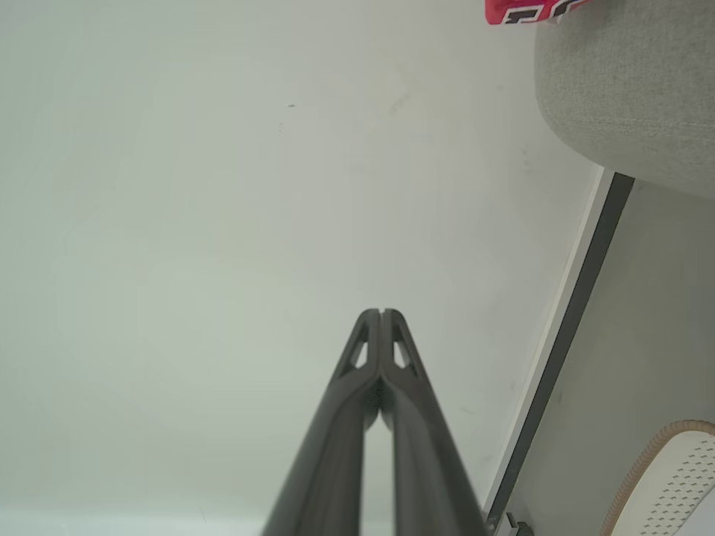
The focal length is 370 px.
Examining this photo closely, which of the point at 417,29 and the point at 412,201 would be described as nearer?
the point at 417,29

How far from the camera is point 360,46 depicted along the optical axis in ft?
1.791

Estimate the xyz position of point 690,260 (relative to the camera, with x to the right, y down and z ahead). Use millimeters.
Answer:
(492, -13, 494)

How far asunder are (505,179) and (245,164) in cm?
42.9

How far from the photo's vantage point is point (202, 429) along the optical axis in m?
0.825

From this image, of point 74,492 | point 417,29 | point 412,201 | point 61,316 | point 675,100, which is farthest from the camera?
point 74,492

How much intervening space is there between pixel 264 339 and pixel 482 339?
1.453ft

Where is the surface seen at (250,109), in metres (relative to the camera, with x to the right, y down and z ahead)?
(-0.162, -0.240, 0.584)

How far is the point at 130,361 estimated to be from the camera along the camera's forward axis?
0.760m

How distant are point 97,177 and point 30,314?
331 mm

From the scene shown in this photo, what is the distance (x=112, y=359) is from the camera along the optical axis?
2.490 feet

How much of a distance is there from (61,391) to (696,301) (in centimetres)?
119.1

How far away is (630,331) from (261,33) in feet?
2.503

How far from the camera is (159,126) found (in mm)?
598

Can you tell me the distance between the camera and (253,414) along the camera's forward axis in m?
0.805

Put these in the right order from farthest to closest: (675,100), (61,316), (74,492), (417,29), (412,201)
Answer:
(74,492) → (61,316) → (412,201) → (417,29) → (675,100)

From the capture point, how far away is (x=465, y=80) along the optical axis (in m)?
0.556

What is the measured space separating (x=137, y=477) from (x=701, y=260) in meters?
1.233

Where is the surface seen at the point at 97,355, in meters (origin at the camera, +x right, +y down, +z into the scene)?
(-0.531, 0.179, 0.756)

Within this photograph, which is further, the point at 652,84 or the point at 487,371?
the point at 487,371

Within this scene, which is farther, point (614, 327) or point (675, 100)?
point (614, 327)

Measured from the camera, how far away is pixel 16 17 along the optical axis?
1.801 feet

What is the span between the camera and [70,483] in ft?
2.905
